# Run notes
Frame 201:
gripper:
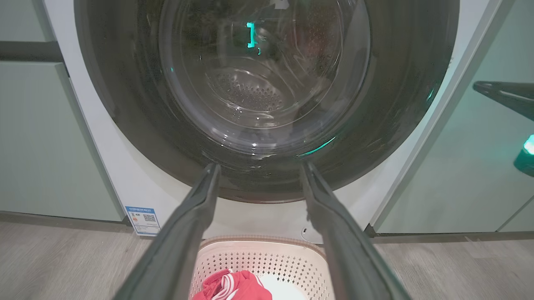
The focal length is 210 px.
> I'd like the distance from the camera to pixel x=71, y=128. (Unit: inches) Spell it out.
Fourteen inches
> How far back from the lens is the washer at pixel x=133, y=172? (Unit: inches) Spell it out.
Seventeen inches
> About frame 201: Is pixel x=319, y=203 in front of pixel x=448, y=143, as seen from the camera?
Yes
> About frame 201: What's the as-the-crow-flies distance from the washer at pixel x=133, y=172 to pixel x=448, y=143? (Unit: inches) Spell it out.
Twenty-five inches
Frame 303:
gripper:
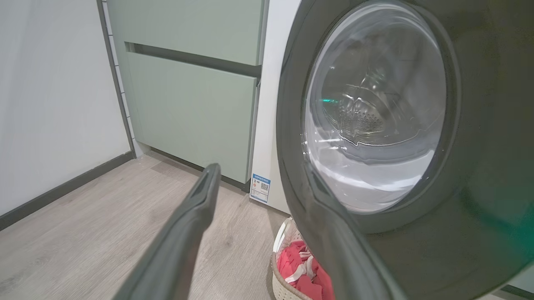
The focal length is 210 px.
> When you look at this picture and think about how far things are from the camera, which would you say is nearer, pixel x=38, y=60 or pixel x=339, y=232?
Pixel x=339, y=232
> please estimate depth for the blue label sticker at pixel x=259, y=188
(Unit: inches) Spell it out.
Twenty-nine inches
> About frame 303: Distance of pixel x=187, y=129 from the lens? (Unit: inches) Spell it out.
Thirty inches
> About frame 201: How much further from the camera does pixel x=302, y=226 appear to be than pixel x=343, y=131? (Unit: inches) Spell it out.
Seven inches
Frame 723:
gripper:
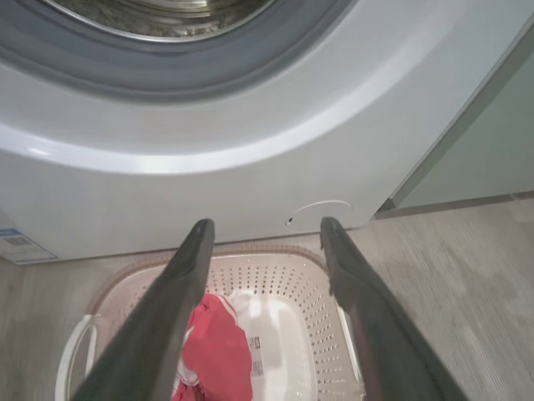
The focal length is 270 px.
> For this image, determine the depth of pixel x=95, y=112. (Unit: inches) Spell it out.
Ten inches
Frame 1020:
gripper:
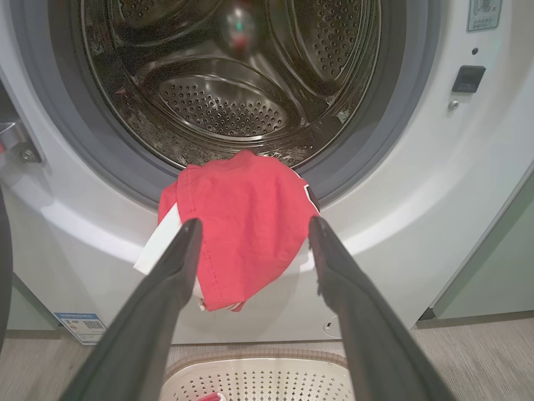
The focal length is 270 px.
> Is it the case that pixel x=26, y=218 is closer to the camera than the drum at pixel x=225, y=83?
Yes
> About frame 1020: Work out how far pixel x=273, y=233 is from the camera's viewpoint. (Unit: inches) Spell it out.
Eleven inches
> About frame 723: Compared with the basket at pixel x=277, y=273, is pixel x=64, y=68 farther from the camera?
No
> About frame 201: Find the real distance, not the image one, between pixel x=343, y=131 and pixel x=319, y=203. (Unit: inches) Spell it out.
Eleven inches
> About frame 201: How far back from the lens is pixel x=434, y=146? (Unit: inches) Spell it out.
Sixteen inches
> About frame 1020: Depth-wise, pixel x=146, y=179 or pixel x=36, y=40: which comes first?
Pixel x=36, y=40
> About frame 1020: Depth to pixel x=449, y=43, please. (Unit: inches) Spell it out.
Eight inches
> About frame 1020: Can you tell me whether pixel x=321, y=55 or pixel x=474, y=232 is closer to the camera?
Pixel x=474, y=232
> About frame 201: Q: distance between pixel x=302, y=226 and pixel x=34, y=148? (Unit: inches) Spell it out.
Twenty-four inches
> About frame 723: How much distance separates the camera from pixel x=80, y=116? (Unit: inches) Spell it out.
Ten inches
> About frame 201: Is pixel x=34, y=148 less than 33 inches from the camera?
Yes
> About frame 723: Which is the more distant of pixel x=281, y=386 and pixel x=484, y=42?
Pixel x=281, y=386
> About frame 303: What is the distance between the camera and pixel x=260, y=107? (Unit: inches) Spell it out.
Twenty-three inches
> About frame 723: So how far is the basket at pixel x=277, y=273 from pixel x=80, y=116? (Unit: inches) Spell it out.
Twelve inches
